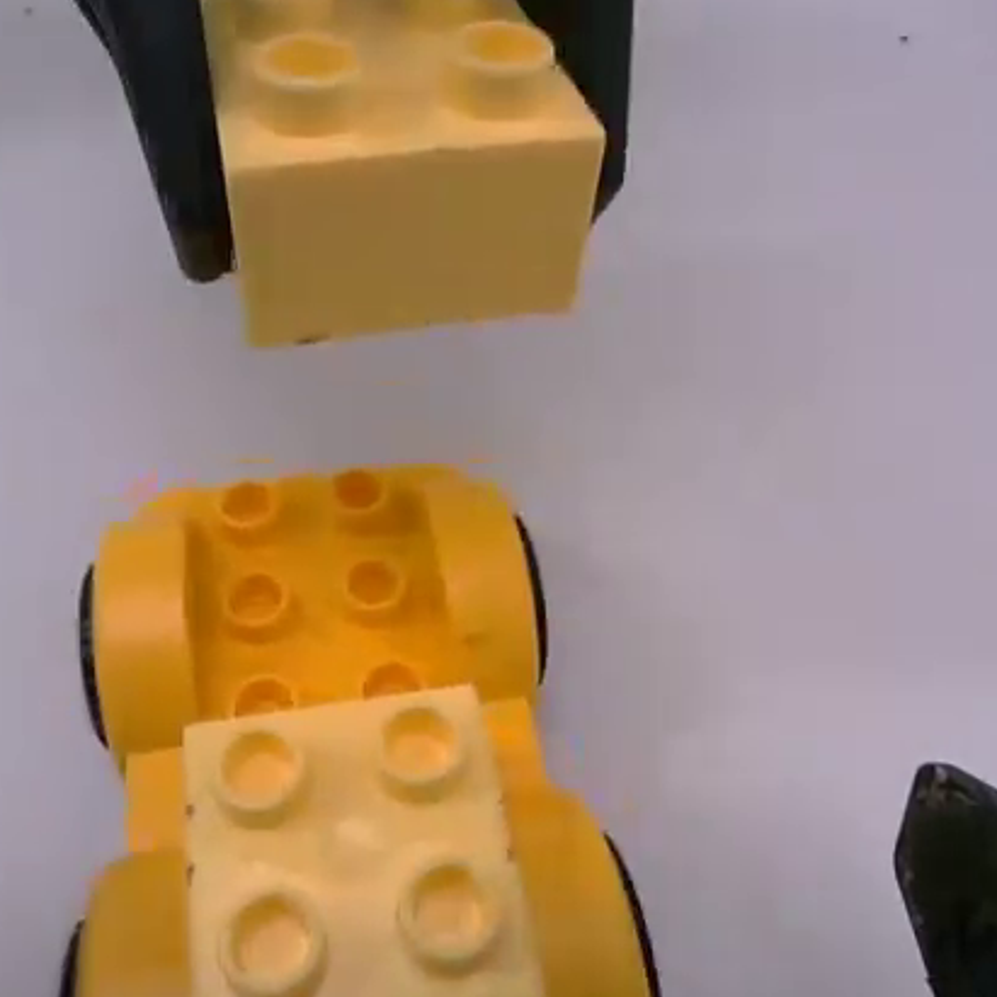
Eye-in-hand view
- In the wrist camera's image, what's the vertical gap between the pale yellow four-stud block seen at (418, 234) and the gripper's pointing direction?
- Up by 2.2 inches
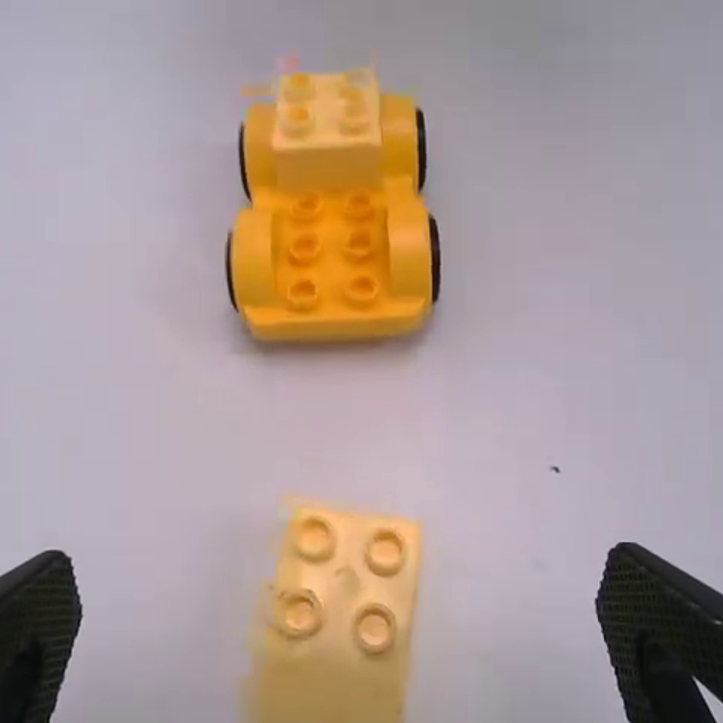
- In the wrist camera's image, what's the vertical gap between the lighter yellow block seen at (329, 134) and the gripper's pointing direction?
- Up by 2.3 inches
